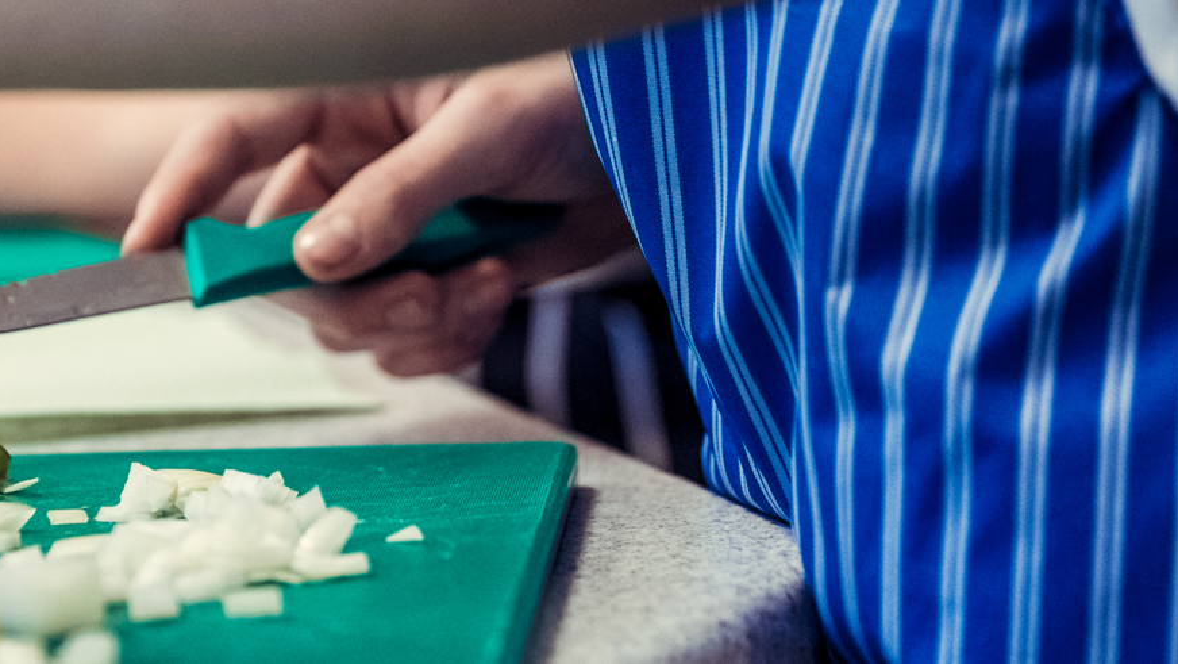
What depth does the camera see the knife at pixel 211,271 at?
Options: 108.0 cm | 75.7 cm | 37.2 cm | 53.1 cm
53.1 cm
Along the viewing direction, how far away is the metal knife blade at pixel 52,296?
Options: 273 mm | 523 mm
523 mm
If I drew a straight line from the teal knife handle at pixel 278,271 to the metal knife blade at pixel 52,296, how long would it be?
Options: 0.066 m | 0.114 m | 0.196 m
0.066 m
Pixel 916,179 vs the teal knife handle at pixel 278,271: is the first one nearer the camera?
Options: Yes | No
Yes
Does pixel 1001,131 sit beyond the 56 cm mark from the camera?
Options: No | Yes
No
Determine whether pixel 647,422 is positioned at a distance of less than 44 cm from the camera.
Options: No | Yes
No
